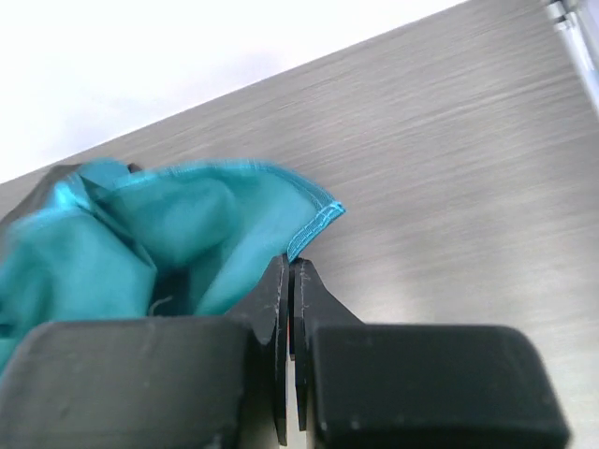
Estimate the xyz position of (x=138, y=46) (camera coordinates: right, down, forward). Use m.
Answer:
(-0.206, -0.225, 0.459)

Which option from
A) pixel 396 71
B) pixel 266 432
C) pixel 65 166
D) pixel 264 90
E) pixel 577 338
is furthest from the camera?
pixel 65 166

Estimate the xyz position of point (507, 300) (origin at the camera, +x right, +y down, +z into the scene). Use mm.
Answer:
(216, 80, 380)

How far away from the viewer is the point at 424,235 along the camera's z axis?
1.386ft

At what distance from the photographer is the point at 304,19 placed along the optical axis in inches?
18.26

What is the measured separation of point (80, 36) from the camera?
0.430 meters

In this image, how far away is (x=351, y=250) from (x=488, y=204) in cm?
16.2

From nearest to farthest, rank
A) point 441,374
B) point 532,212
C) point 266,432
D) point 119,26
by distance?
point 441,374 < point 266,432 < point 532,212 < point 119,26

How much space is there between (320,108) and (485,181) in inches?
9.21

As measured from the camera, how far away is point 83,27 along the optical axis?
421 mm

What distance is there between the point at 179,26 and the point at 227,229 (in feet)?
1.033

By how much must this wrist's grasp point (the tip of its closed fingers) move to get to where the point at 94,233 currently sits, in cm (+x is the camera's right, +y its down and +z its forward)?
(-15.4, -1.1, 12.8)

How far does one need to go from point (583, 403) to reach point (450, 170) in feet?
0.864

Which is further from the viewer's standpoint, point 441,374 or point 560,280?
point 560,280

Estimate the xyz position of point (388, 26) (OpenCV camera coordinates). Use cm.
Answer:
(12.1, -27.2, 50.0)

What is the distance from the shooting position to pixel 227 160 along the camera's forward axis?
1.757 ft

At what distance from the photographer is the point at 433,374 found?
31 millimetres

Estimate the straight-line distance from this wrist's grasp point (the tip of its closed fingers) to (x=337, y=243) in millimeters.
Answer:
308

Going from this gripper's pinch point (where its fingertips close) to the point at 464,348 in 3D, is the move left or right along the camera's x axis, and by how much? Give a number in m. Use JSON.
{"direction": "right", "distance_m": 0.018}

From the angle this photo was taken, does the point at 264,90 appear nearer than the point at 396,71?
No

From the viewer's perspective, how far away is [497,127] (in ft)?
1.396

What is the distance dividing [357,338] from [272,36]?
0.518 meters

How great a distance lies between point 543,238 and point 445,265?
10.2 cm

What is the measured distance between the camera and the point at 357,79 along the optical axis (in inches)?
19.81

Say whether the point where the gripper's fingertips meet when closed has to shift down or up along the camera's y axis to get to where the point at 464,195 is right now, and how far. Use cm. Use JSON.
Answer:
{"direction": "up", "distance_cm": 5.1}

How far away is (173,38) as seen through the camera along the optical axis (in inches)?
18.00

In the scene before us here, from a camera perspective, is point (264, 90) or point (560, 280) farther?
point (264, 90)
